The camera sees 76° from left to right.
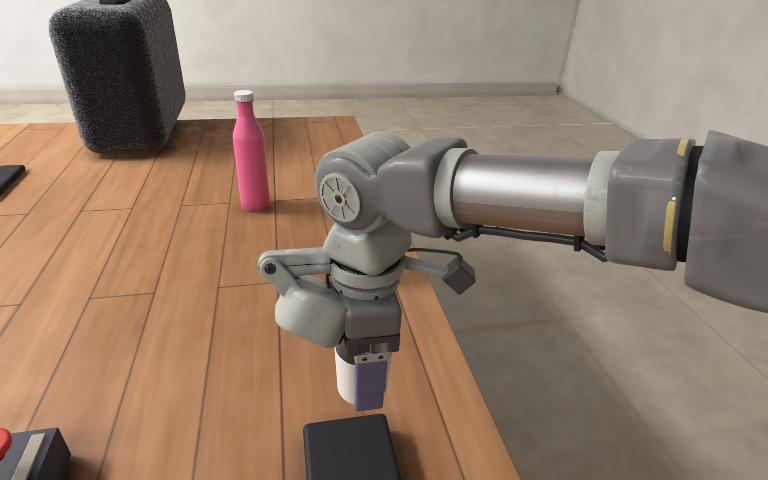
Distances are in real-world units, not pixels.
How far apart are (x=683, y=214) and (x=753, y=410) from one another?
1.978 m

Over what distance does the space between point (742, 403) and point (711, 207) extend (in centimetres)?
198.6

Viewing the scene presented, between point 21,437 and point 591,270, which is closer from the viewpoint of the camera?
point 21,437

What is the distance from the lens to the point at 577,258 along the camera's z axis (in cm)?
252.1

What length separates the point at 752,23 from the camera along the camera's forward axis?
121.28 inches

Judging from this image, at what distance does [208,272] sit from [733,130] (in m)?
3.580

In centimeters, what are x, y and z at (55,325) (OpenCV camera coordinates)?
(-59.5, 15.5, 89.0)

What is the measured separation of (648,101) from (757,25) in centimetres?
98.2

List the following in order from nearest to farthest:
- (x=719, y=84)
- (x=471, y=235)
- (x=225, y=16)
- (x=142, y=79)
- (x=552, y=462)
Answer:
(x=471, y=235)
(x=142, y=79)
(x=552, y=462)
(x=719, y=84)
(x=225, y=16)

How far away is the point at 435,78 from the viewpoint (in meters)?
4.917

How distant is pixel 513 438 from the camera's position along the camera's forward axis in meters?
1.598

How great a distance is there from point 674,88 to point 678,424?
9.733ft

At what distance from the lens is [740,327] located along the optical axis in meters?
2.114

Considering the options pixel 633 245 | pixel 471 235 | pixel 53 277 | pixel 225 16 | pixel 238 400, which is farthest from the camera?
pixel 225 16

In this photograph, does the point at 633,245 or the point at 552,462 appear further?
the point at 552,462

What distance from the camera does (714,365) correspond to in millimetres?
1915

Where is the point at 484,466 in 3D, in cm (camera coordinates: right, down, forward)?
(14.1, 31.7, 68.8)

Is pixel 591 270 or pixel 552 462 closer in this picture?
pixel 552 462

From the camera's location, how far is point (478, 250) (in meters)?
2.546

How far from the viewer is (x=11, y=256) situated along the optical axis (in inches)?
41.85

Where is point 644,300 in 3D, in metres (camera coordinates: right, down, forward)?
(1.191, 0.277, 2.246)

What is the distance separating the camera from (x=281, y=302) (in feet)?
1.397

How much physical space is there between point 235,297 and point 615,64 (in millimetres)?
4436
